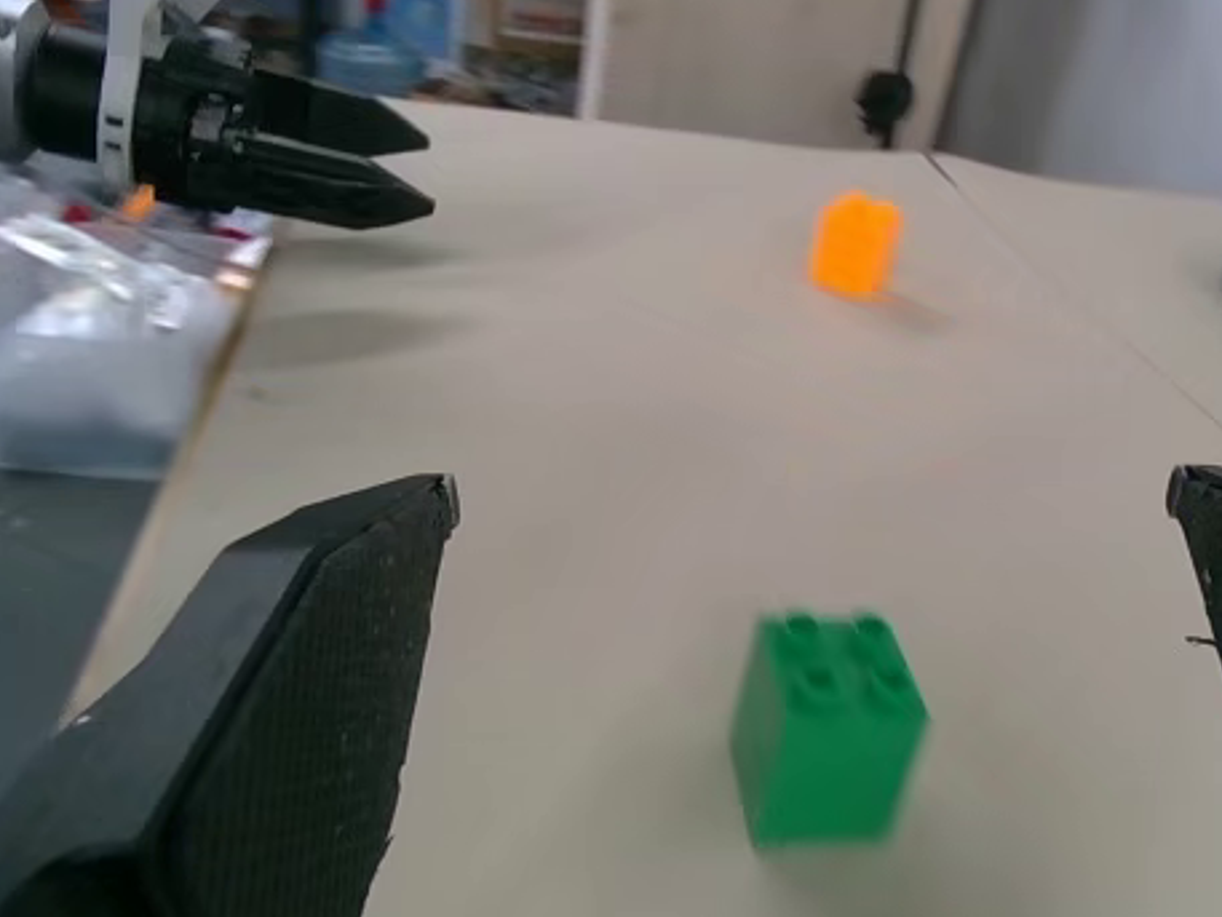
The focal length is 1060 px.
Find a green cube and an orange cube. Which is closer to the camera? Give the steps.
Green cube: pixel (830, 731), depth ≈ 21.2 cm
Orange cube: pixel (851, 239), depth ≈ 50.1 cm
Depths: 21.2 < 50.1
Closer: green cube
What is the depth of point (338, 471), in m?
0.31
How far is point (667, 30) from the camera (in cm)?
112.9
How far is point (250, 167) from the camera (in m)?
0.39
